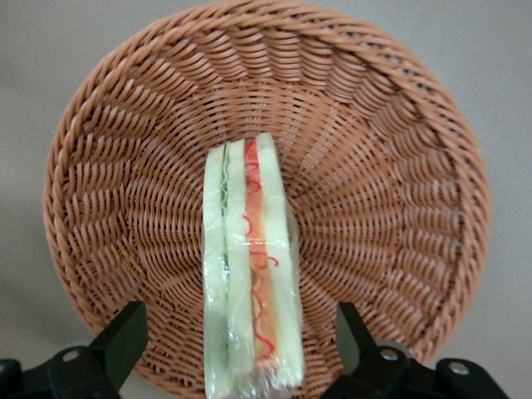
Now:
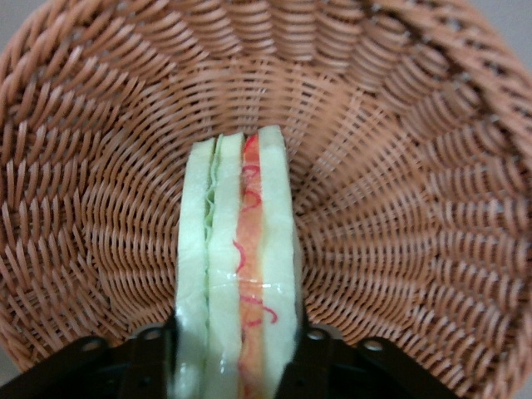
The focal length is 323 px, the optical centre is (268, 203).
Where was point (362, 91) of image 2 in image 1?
[339, 102]
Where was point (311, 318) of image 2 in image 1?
[306, 280]
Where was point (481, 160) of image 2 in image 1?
[424, 152]
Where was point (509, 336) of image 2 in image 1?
[452, 281]
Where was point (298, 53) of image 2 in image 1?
[289, 76]
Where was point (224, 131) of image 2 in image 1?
[235, 136]
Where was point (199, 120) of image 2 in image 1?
[216, 128]
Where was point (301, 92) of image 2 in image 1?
[292, 105]
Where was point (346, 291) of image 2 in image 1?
[332, 257]
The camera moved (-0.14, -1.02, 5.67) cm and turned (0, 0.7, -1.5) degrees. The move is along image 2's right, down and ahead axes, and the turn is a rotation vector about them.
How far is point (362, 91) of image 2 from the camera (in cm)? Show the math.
Same point in image 1: (339, 102)
Lens distortion: small
Without the rotation = (339, 102) rotated by (0, -0.7, 1.5) degrees = (337, 104)
Shift in x = 337 − 362 = -25 px
Pixels from centre = 337 − 268 = 69 px
Depth = (focal length × move right − pixels from centre × move ahead) / shift = (323 × (-0.14) − 69 × 5.67) / (-25) = (-45.22 − 391.23) / (-25) = -436.45 / (-25) = 17.5 cm
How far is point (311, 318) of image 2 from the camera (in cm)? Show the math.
Same point in image 1: (306, 280)
Lens distortion: small
Without the rotation = (306, 280) rotated by (0, -0.7, 1.5) degrees = (300, 281)
Shift in y = 281 − 318 = -37 px
Pixels from centre = 281 − 203 = 78 px
Depth = (focal length × move down − pixels from centre × move ahead) / shift = (323 × (-1.02) − 78 × 5.67) / (-37) = (-329.46 − 442.26) / (-37) = -771.72 / (-37) = 20.9 cm
